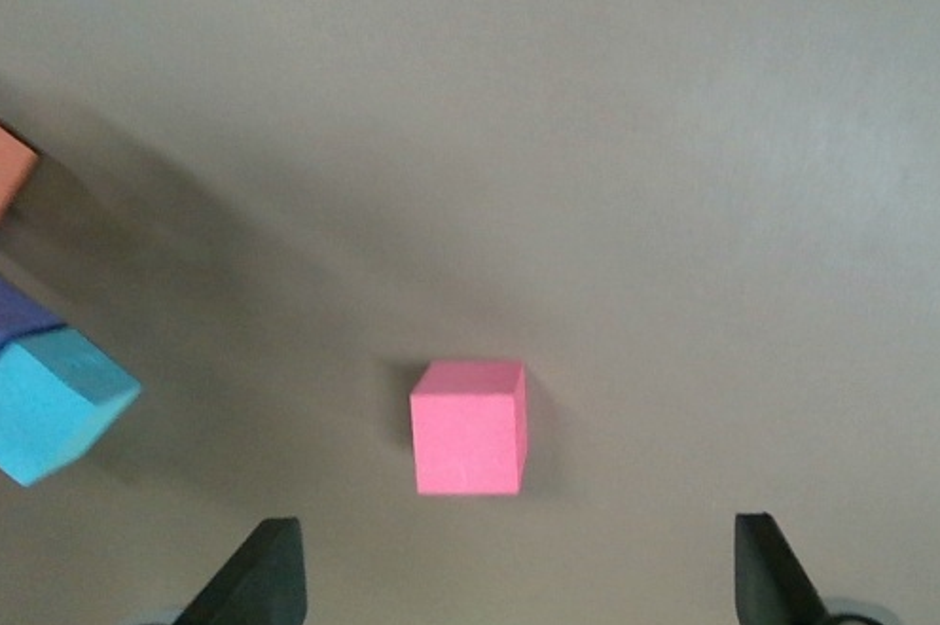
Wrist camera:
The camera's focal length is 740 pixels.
Input: If the gripper were to line up with the light blue block at (48, 394), would it shift left or right?
Output: Left
Input: How far left or right should I steer the arm to line up with the pink-looking block at (470, 404), in millimeters?
Output: 42 mm left
Input: Does the TCP fall short of the light blue block at (48, 394) after 500 mm along its heading? Return a boolean.
Output: False
